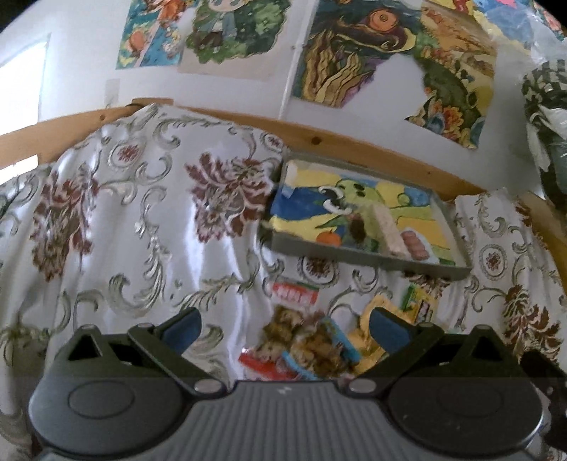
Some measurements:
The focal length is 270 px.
[INFO] pixel [320, 403] to pixel [195, 143] straight line (inches): 16.4
[INFO] pixel [270, 183] to pixel [312, 184] straight line (inches): 4.2
[INFO] pixel [413, 303] to pixel [275, 342] straight line (inches): 7.9
[INFO] range to pixel [270, 183] (inches): 16.3
[INFO] pixel [275, 342] z-depth (inches): 10.4
[INFO] estimated depth of pixel [312, 184] (inches): 19.3
